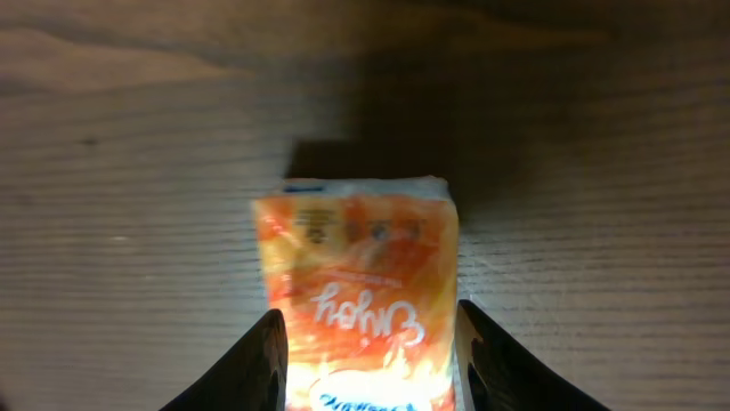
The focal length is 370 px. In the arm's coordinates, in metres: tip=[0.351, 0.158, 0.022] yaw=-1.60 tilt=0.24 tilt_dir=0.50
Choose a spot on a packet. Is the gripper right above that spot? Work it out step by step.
Packet: pixel (363, 263)
Going straight down, the gripper lands at: (362, 334)
Offset right in the picture ≈ -0.001 m
Offset up in the picture ≈ 0.020 m
Picture right, in the arm's axes = (cos(yaw), sin(yaw)) = (cos(-1.60), sin(-1.60)) = (-0.029, -1.000)
Picture up, in the arm's axes = (-sin(yaw), cos(yaw)) = (1.000, -0.029)
Move = offset right · picture right + offset up · picture up = -0.001 · (-0.029, -1.000) + 0.020 · (1.000, -0.029) = (0.020, 0.000) m
New position = tip + move = (0.351, 0.158) + (0.020, 0.000) = (0.371, 0.158) m
Length of the move = √(0.020² + 0.000²) = 0.02000 m
Lined up (within 0.02 m)? 0.02000 ≥ 0.02, so no
